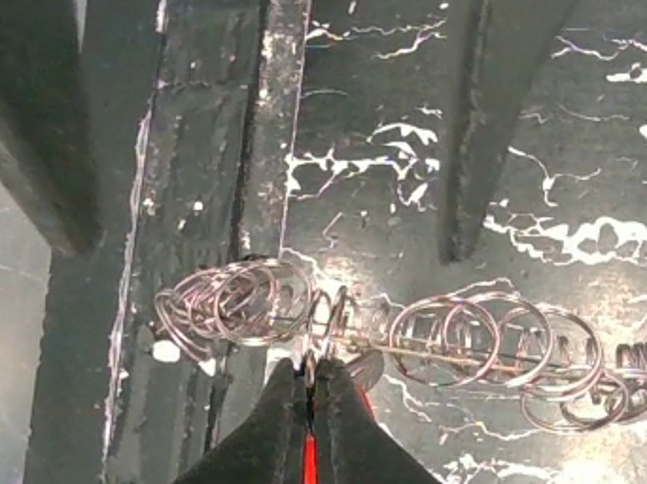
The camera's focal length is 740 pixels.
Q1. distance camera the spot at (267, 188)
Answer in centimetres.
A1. Depth: 46 centimetres.

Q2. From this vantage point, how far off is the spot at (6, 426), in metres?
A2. Roughly 0.47 metres.

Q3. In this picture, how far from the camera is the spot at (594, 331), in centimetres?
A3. Roughly 39 centimetres from the viewpoint.

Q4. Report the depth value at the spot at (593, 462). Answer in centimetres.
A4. About 39 centimetres.

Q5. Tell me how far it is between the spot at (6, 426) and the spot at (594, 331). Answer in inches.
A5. Just about 14 inches.

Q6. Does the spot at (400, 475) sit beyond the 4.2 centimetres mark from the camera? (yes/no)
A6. yes

